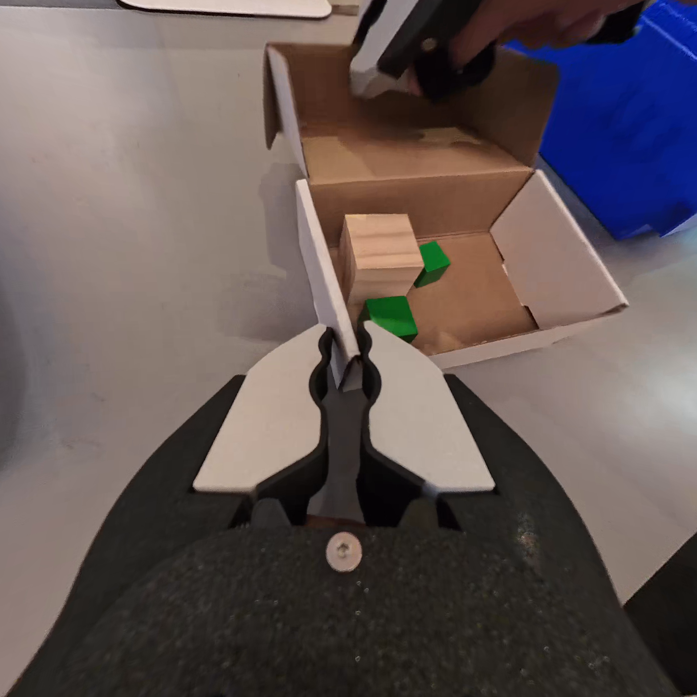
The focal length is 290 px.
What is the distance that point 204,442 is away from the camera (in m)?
0.07

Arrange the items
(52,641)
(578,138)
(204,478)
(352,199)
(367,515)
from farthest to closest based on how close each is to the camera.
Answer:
(578,138) → (352,199) → (367,515) → (204,478) → (52,641)

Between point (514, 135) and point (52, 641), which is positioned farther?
point (514, 135)

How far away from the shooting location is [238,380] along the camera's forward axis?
3.62 inches

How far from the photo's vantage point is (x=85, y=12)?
0.27 metres

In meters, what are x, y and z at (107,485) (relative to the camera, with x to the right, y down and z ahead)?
(-0.109, 0.062, 0.132)

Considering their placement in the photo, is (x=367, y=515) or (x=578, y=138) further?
(x=578, y=138)

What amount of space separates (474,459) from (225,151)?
271 mm

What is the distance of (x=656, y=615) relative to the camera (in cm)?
18.4

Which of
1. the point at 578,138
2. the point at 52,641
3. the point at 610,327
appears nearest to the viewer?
the point at 52,641

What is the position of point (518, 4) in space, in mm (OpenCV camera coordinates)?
(73, -149, 126)

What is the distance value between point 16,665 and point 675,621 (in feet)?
1.21

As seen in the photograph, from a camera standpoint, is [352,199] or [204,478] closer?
[204,478]

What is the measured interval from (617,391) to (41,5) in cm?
56.9

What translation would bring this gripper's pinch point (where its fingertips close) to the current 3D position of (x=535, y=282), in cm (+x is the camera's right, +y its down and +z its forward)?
(13.0, -3.6, 5.8)

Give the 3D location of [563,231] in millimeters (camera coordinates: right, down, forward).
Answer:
(133, -72, 181)

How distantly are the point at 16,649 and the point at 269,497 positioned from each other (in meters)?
0.14

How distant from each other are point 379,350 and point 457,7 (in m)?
0.14

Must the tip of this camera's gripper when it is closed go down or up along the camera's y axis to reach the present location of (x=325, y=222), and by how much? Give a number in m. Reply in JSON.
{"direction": "up", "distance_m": 0.068}

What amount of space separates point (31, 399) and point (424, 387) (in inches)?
7.22

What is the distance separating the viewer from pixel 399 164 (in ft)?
0.60

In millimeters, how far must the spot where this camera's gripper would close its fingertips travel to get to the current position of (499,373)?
114

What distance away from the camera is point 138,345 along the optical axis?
15.9 centimetres

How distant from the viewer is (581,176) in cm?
27.4

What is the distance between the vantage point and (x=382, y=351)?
0.346 ft

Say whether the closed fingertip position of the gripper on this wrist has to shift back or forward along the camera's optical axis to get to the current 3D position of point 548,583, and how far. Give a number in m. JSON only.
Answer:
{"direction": "back", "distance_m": 0.094}

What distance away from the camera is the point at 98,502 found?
0.424ft
